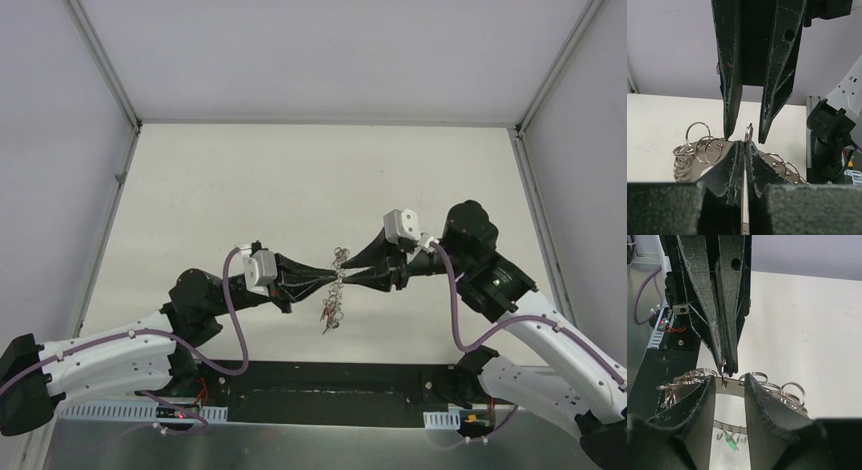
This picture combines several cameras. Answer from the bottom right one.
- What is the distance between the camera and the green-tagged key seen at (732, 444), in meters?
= 0.388
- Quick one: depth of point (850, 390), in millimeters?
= 487
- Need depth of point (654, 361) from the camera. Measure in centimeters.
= 47.9
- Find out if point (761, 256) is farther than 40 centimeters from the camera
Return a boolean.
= True
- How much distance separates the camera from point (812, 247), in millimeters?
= 711
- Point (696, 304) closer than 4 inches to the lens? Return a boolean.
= False
